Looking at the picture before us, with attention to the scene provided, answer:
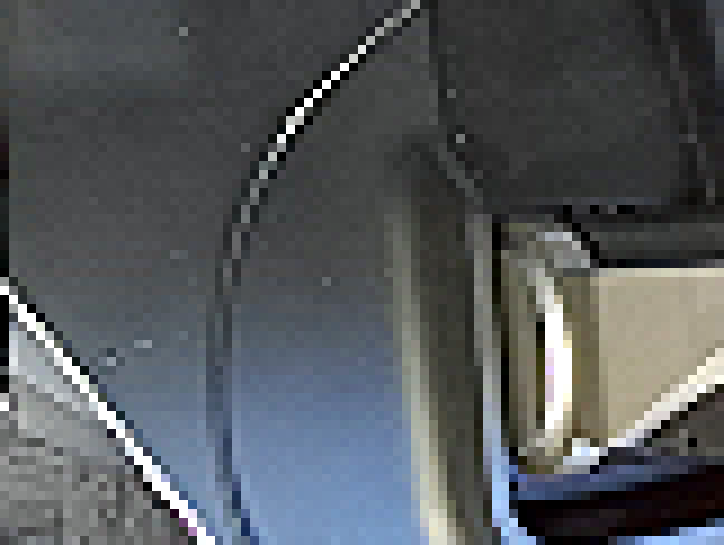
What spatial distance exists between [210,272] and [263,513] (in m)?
0.119

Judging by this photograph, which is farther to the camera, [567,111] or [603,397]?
[567,111]

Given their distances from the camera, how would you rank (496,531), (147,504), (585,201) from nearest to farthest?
1. (496,531)
2. (585,201)
3. (147,504)

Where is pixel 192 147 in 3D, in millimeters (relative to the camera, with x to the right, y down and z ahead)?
(-84, -63, 408)

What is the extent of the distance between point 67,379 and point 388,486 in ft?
0.532

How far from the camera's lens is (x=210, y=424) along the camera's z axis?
388 mm

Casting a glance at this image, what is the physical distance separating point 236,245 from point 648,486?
0.279 m

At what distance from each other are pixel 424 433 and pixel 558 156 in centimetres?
19.5

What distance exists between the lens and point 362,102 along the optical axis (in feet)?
1.423

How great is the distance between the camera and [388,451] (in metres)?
0.403

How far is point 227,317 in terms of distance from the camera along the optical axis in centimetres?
39.8

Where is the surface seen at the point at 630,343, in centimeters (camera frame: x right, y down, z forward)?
(10.6, 2.8, 31.0)

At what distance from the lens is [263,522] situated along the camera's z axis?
0.388 metres

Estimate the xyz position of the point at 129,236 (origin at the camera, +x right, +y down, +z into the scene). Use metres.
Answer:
(-0.111, -0.017, 0.394)

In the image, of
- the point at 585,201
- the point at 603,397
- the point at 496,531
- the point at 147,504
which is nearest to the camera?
the point at 603,397

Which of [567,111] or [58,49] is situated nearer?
[58,49]

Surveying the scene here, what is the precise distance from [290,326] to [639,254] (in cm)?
17.2

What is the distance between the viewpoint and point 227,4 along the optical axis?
1.392 feet

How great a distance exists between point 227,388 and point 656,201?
0.951ft

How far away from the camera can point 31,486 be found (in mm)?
642

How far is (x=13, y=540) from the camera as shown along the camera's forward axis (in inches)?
25.06

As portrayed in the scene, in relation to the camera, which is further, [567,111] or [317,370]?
[567,111]

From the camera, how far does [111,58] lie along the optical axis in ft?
1.327
